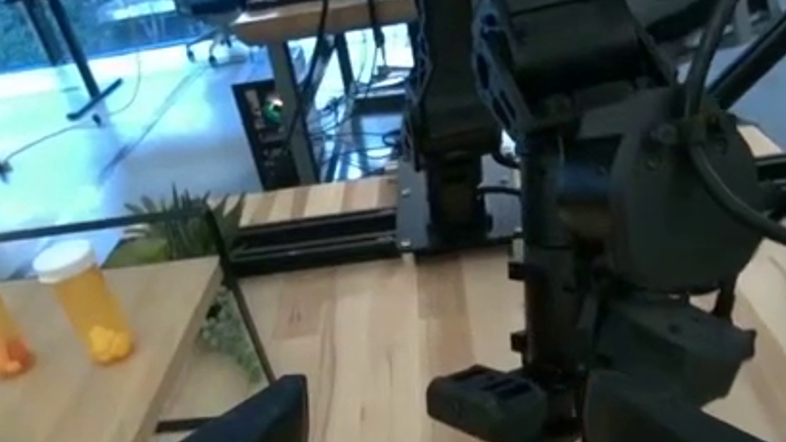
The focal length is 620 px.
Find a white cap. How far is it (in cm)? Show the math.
Pixel: (64, 260)
Opposite edges: (35, 272), (90, 249)
Apparent size = √((90 − 35)² + (272 − 249)²) = 60 px
Real size ≈ 2.5 cm
Distance from the camera = focal length × real size ÷ apparent size = 620 × 2.5 ÷ 60 = 25.8 cm
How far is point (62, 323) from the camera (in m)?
0.35
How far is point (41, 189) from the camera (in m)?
3.09
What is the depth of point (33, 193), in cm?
306.3
